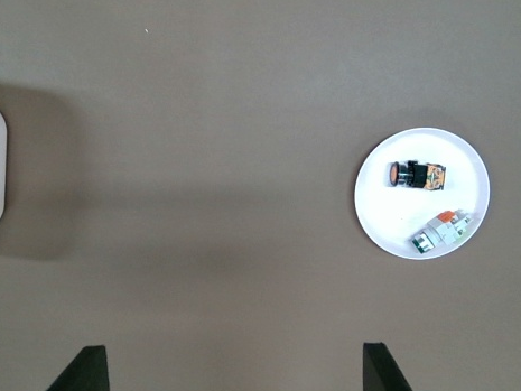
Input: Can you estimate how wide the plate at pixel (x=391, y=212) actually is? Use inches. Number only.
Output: 7
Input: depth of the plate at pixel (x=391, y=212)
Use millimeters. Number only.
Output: 618
